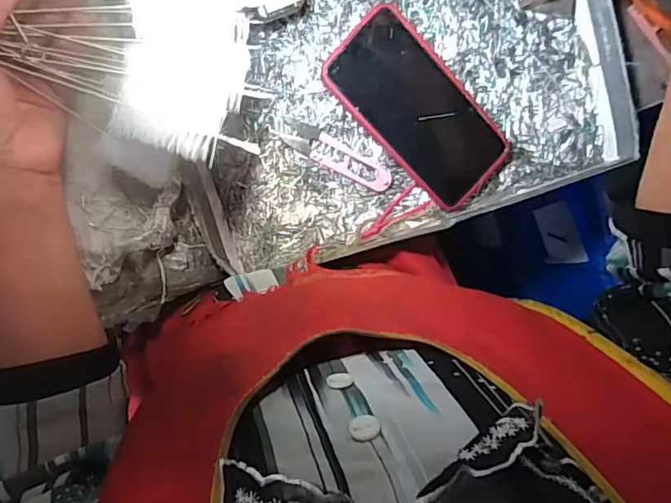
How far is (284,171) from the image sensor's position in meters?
0.41

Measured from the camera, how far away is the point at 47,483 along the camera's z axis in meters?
0.26

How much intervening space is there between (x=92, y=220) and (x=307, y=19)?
22.6 centimetres

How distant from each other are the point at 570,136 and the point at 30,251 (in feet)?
1.42

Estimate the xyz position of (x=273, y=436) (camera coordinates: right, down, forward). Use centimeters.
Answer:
(-2.7, 8.0, 22.0)

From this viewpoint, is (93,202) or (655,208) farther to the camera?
(93,202)

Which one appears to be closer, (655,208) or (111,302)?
(655,208)

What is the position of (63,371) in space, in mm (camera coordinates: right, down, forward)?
(-177, 78, 320)

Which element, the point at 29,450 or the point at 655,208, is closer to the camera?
the point at 29,450

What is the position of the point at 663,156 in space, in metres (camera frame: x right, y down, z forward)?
(0.190, -0.055, 0.318)

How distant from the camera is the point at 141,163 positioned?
13.15 inches

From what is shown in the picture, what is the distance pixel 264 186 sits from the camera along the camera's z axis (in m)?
0.41

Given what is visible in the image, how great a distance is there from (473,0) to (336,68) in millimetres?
136

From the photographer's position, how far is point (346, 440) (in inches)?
8.35

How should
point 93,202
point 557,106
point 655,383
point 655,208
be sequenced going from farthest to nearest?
point 557,106 > point 93,202 > point 655,208 > point 655,383

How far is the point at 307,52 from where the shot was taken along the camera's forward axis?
0.39 meters

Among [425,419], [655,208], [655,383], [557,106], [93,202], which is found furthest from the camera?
[557,106]

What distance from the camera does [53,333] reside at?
27.4 cm

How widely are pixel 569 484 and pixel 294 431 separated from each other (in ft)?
0.34

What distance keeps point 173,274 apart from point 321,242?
0.12 m

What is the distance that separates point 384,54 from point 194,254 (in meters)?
0.21

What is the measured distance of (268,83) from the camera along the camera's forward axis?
1.314ft

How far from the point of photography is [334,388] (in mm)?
242
